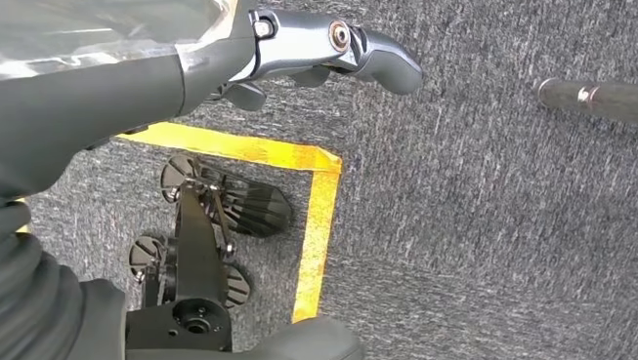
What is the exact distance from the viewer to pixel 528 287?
0.676 ft

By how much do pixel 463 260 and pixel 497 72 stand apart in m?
0.091

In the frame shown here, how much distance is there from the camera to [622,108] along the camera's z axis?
123 mm

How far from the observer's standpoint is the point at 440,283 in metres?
0.216

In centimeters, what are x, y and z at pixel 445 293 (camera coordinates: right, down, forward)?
(6.5, 5.9, 21.7)

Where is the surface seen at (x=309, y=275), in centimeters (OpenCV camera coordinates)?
(-0.5, 5.2, 22.8)

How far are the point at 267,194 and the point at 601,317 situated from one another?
175 mm

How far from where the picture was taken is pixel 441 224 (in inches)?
8.11

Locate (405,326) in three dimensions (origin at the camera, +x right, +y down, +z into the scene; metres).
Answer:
(0.047, 0.079, 0.227)

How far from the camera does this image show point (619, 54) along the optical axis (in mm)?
168

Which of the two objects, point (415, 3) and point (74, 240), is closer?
point (415, 3)

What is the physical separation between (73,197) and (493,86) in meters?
0.228

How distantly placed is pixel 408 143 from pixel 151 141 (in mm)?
131

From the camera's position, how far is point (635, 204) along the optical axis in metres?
0.184

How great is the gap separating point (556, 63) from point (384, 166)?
0.085 meters

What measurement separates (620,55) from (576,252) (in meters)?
0.089

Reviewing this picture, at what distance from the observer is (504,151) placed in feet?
0.621

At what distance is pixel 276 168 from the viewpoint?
0.698ft

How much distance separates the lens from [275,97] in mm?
205
